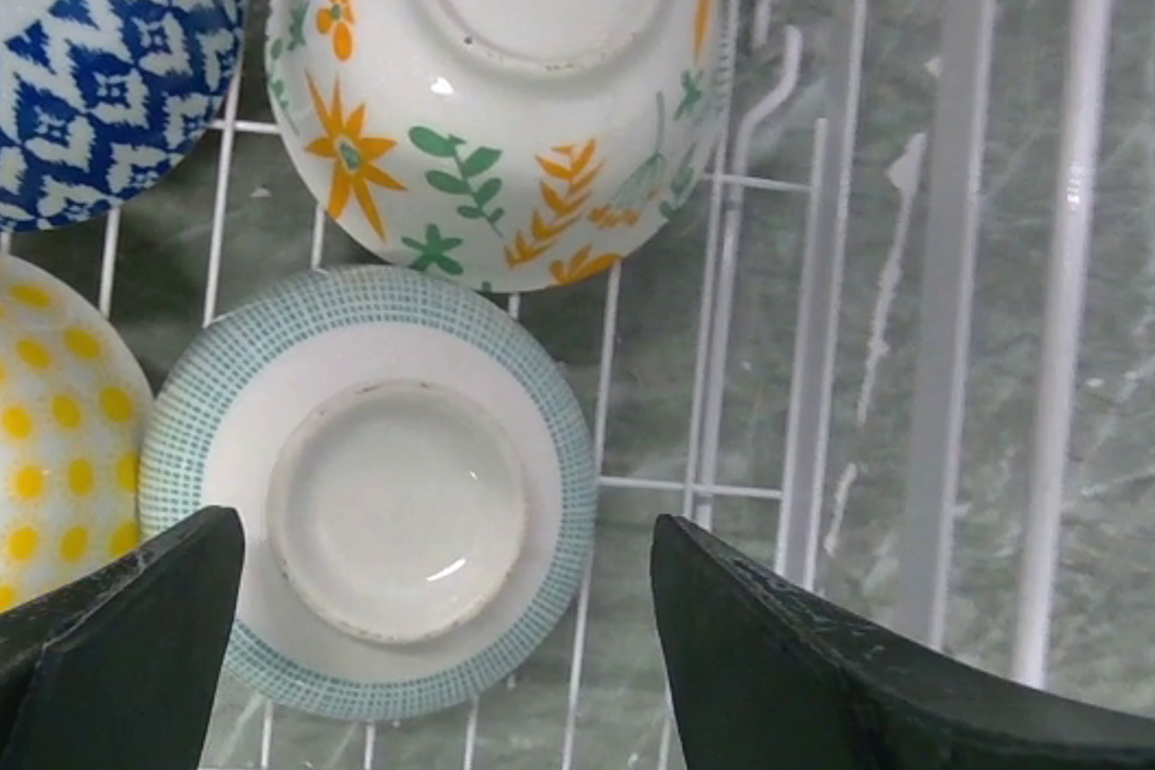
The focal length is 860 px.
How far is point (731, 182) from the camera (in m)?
0.277
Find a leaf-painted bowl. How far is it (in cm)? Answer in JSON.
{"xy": [491, 71], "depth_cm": 17.1}
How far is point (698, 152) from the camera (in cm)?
21.5
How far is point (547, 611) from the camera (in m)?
0.185
